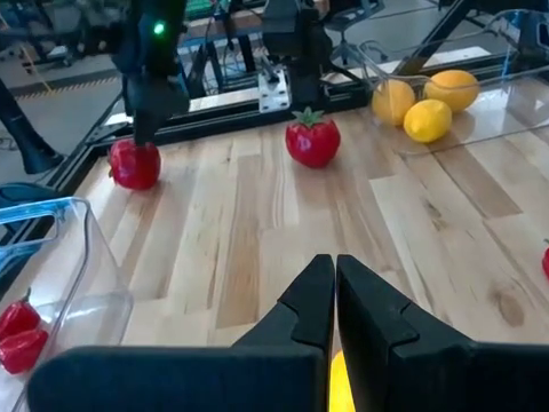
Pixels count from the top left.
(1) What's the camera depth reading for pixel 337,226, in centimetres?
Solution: 38.2
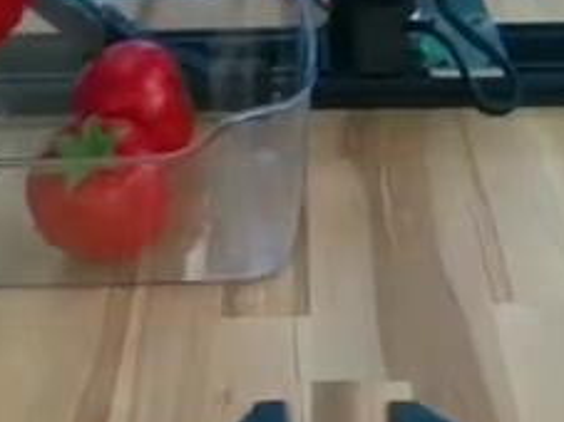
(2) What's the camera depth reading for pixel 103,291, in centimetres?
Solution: 40.2
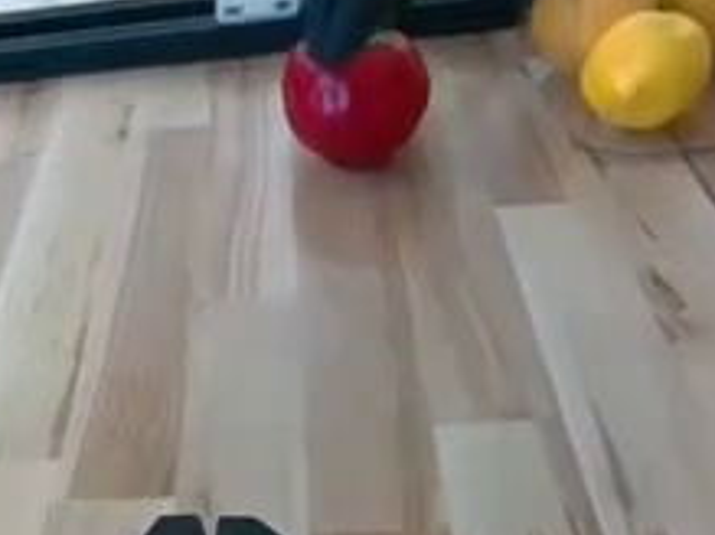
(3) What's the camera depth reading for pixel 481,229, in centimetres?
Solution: 48.2
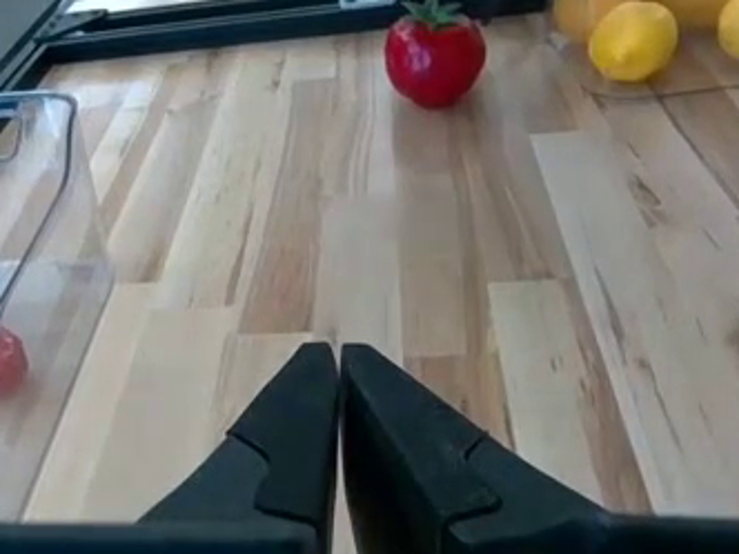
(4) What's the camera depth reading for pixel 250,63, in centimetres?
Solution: 60.9
